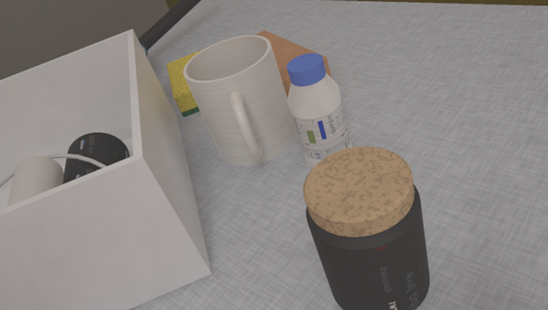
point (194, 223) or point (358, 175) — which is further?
point (194, 223)

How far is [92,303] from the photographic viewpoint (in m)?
0.336

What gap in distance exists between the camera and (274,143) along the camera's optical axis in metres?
0.440

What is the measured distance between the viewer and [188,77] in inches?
16.24

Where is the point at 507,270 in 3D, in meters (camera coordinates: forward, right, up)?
(0.289, 0.148, -0.074)

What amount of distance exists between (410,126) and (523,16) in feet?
0.747

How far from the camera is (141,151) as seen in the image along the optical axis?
28.8 cm

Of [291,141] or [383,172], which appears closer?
[383,172]

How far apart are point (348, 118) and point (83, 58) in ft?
0.948

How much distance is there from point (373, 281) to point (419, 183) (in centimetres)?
13.8

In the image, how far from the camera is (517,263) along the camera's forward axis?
0.955 ft

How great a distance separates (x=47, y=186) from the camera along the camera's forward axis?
0.358 meters

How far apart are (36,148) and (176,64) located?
0.204 metres

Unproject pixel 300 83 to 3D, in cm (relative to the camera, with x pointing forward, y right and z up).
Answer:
(36.4, 2.1, 5.7)

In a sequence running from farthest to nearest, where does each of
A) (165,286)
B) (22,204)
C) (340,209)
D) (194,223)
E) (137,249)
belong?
(194,223) > (165,286) > (137,249) > (22,204) > (340,209)

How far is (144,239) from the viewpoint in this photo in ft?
1.041

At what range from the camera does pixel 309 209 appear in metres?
0.249
